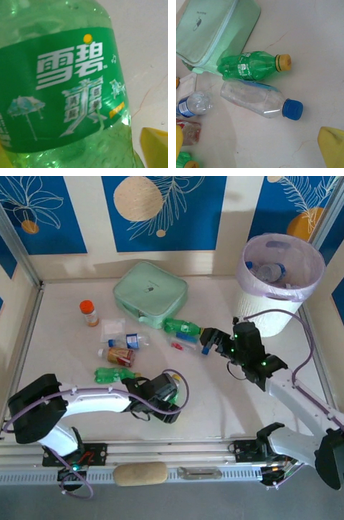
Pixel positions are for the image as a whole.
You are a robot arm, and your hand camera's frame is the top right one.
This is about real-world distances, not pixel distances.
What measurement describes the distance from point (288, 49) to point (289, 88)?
84mm

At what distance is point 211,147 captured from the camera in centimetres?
32.6

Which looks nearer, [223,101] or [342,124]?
[342,124]

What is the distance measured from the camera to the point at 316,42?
0.865ft

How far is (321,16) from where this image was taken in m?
0.272

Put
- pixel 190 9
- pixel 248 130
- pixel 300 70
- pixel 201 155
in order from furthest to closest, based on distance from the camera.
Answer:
1. pixel 190 9
2. pixel 201 155
3. pixel 248 130
4. pixel 300 70

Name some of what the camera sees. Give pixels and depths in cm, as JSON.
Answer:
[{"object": "pouch", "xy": [214, 31], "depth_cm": 29.7}]

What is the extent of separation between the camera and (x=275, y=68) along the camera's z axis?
0.248 m

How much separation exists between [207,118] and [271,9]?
13.05 inches

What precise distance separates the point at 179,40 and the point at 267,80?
306 mm

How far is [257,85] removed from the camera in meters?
0.245

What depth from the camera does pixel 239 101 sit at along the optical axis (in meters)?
0.253

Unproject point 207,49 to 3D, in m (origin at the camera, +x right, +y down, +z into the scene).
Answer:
(-0.115, -0.076, 0.291)

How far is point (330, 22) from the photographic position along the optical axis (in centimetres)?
26.0

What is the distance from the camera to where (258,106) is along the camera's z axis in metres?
0.227

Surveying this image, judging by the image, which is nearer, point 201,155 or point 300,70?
point 300,70

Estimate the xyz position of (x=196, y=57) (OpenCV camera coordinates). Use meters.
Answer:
(-0.146, -0.060, 0.305)

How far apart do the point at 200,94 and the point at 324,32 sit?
0.297 meters
